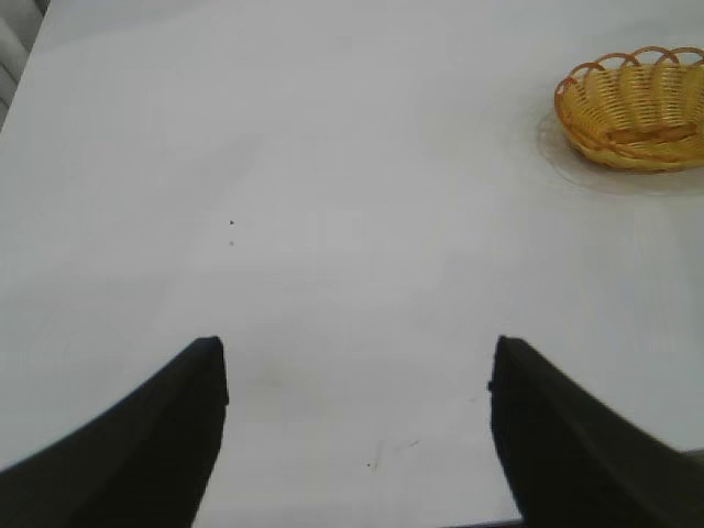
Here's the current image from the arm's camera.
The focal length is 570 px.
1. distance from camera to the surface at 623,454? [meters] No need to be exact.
0.08 m
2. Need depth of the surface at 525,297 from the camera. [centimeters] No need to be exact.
38 cm
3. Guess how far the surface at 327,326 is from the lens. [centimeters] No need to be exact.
38 cm
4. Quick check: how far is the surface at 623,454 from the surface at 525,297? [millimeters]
309 mm
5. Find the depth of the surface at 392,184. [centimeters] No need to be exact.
45 cm
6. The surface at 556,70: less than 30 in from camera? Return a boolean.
true
